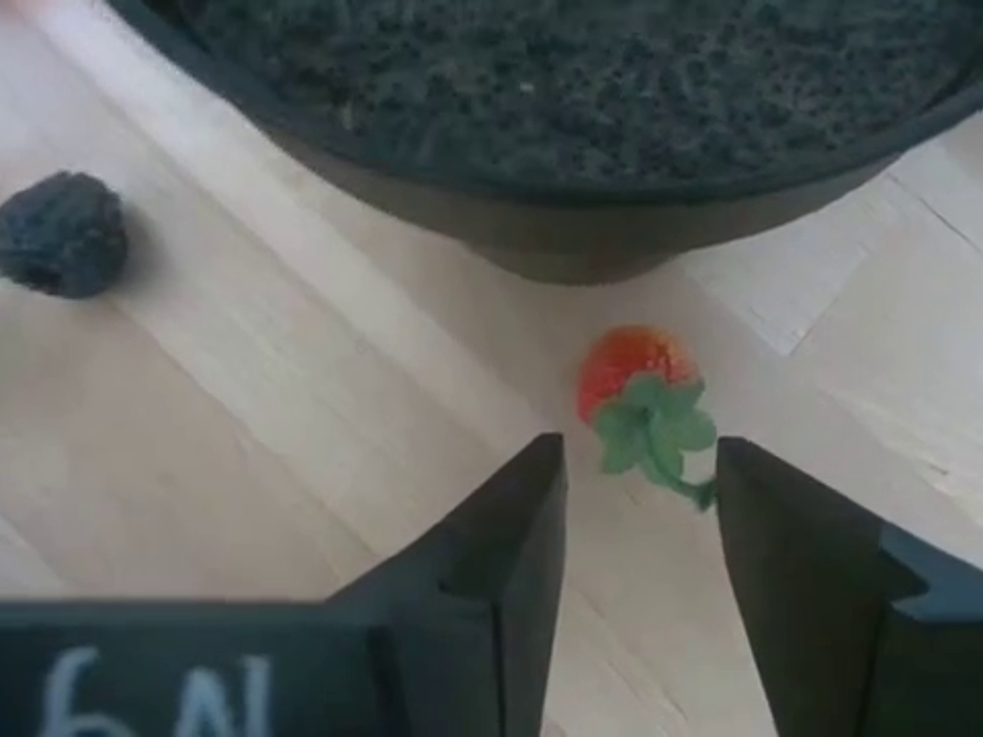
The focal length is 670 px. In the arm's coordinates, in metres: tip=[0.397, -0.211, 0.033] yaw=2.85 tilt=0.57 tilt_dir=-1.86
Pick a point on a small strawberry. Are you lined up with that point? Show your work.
Small strawberry: at (637, 385)
Going straight down, the gripper lands at: (634, 491)
Offset right in the image ≈ -0.001 m
Offset up in the image ≈ 0.021 m
Image right, in the arm's axes = (cos(yaw), sin(yaw)) = (cos(2.85), sin(2.85)) = (-0.958, 0.287)
Image up, in the arm's axes = (-sin(yaw), cos(yaw)) = (-0.287, -0.958)
Move = offset right × image right + offset up × image up = -0.001 × (-0.958, 0.287) + 0.021 × (-0.287, -0.958) = (-0.005, -0.020) m
Target = tip + move = (0.397, -0.211) + (-0.005, -0.020) = (0.392, -0.231) m
Distance to move = √((-0.005)² + (-0.020)²) = 0.021 m
Lined up (within 0.02 m)? 0.021 ≥ 0.02, so no
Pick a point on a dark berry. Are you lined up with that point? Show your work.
Dark berry: at (56, 234)
Going straight down, the gripper lands at: (634, 491)
Offset right in the image ≈ -0.121 m
Offset up in the image ≈ 0.050 m
Image right, in the arm's axes = (cos(yaw), sin(yaw)) = (cos(2.85), sin(2.85)) = (-0.958, 0.287)
Image up, in the arm's axes = (-sin(yaw), cos(yaw)) = (-0.287, -0.958)
Move = offset right × image right + offset up × image up = -0.121 × (-0.958, 0.287) + 0.050 × (-0.287, -0.958) = (0.102, -0.083) m
Target = tip + move = (0.397, -0.211) + (0.102, -0.083) = (0.499, -0.294) m
Distance to move = √(0.102² + (-0.083)²) = 0.132 m
Lined up (within 0.02 m)? 0.132 ≥ 0.02, so no
